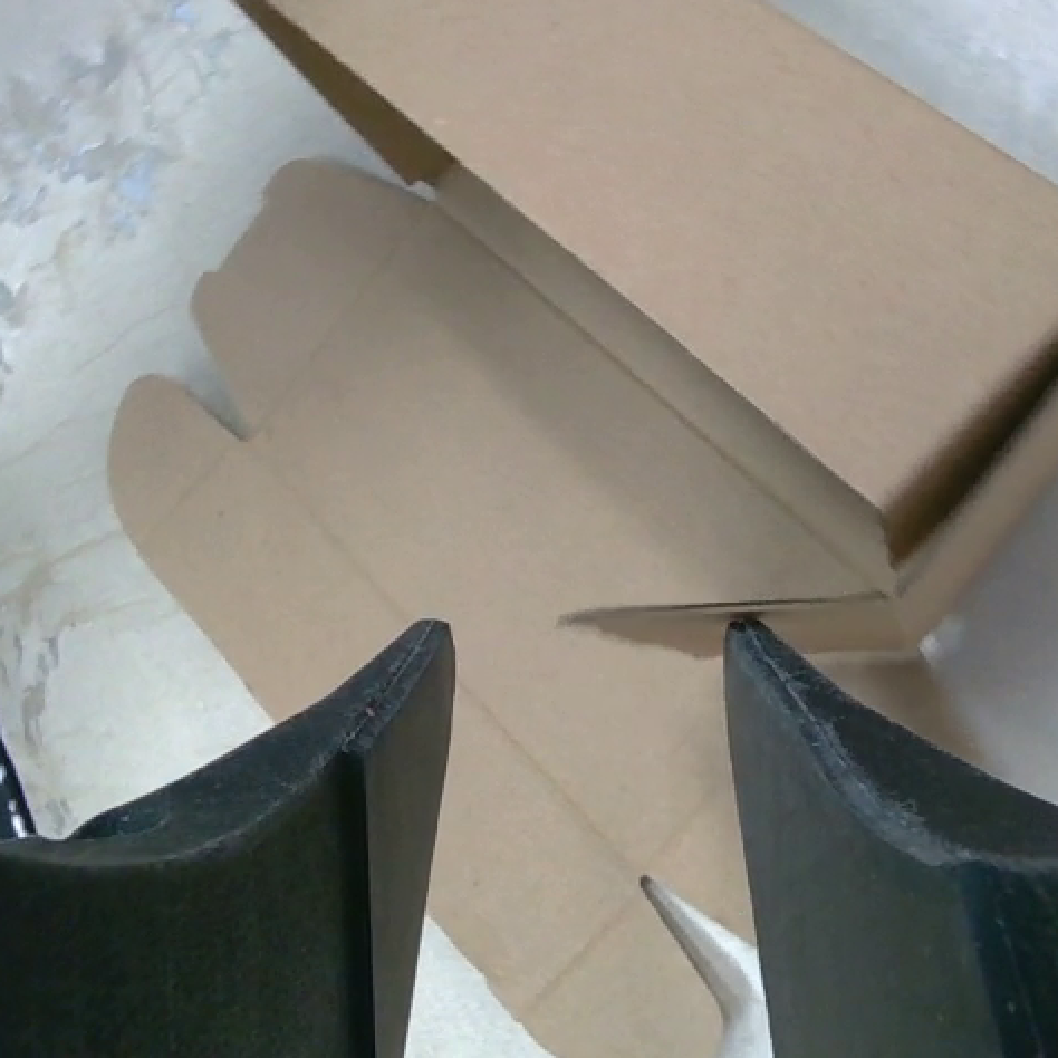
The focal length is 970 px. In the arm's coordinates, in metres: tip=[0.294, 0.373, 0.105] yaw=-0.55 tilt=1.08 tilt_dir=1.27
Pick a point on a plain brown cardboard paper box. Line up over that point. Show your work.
Plain brown cardboard paper box: pixel (672, 378)
Where the gripper would land: (750, 645)
Error right in the picture: about -0.018 m
Error up in the picture: about 0.068 m
Picture right, in the arm's axes = (cos(yaw), sin(yaw)) = (cos(-0.55), sin(-0.55)) = (0.853, -0.523)
Picture up, in the arm's axes = (-sin(yaw), cos(yaw)) = (0.523, 0.853)
Move = error right * picture right + error up * picture up = -0.018 * (0.853, -0.523) + 0.068 * (0.523, 0.853) = (0.020, 0.067) m
New position = tip + move = (0.294, 0.373) + (0.020, 0.067) = (0.314, 0.440) m
Distance to move = sqrt(0.020^2 + 0.067^2) = 0.070 m
Lined up before moving (within 0.02 m)? 0.070 >= 0.02, so no
